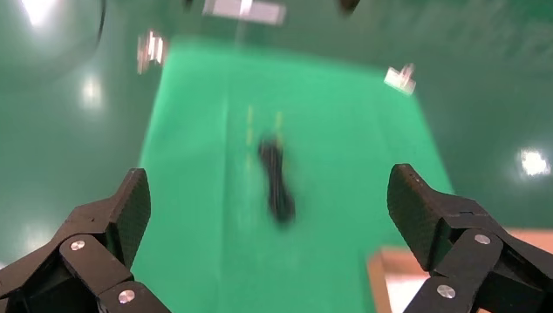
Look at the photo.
Prompt: Which is further into the scene, point column 11, row 64 or point column 10, row 250?
Response: point column 11, row 64

Prompt: Which is further into the scene, point column 326, row 255 or point column 44, row 0?
Response: point column 44, row 0

Prompt: From the camera, how far is point column 273, row 154?
Response: about 27.1 in

